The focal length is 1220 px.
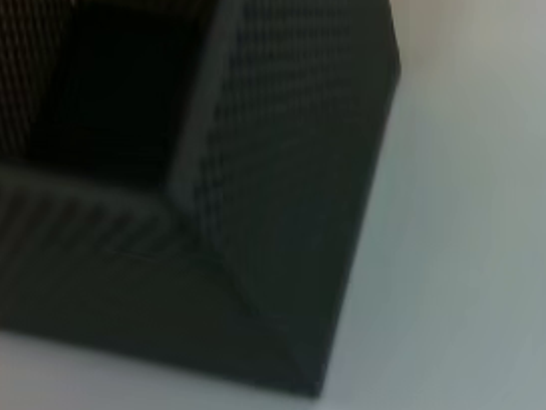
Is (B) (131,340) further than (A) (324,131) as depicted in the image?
Yes

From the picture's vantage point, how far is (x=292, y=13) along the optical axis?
0.532 ft

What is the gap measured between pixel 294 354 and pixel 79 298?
36 millimetres

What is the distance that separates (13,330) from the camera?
0.785ft

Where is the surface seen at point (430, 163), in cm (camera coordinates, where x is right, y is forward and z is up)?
(3.1, 24.0, 0.8)

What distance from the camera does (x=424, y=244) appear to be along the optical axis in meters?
0.235

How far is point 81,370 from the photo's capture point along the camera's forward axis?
0.239 m

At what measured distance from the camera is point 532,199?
0.767ft

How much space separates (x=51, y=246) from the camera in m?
0.163

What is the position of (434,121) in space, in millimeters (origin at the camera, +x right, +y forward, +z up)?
(32, 243, 17)

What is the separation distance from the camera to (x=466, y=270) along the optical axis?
231 millimetres

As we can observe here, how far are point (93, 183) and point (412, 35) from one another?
131 millimetres

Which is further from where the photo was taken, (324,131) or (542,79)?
(542,79)

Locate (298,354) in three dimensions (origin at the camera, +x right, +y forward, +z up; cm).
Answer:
(0.4, 20.2, -2.5)

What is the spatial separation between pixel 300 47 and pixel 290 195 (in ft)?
0.075

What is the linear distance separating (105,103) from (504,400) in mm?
101

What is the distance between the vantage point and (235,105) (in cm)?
14.5

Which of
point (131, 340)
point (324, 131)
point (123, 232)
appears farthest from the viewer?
point (131, 340)

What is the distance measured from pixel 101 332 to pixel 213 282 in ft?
0.201

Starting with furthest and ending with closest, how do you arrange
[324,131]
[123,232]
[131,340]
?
[131,340], [324,131], [123,232]

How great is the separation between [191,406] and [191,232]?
0.324 ft

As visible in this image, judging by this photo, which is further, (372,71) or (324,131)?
(372,71)

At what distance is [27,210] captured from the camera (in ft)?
0.485
